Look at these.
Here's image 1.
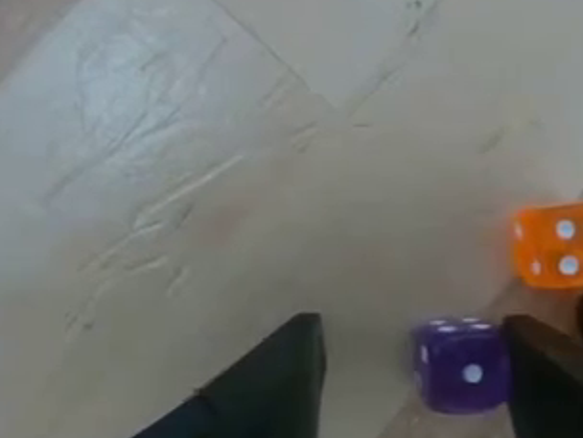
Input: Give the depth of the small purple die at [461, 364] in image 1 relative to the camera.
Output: 10.0 cm
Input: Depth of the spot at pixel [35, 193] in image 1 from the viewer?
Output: 10.7 cm
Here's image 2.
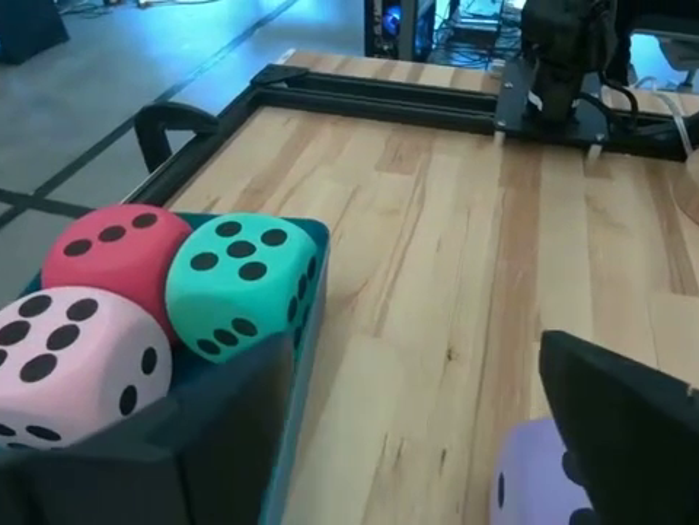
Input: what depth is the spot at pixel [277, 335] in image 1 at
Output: 9.7 cm
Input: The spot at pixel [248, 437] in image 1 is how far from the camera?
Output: 6.5 cm
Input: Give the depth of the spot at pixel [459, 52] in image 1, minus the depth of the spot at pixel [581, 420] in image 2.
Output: 2.1 cm
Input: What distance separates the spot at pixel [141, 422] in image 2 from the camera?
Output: 6.6 cm
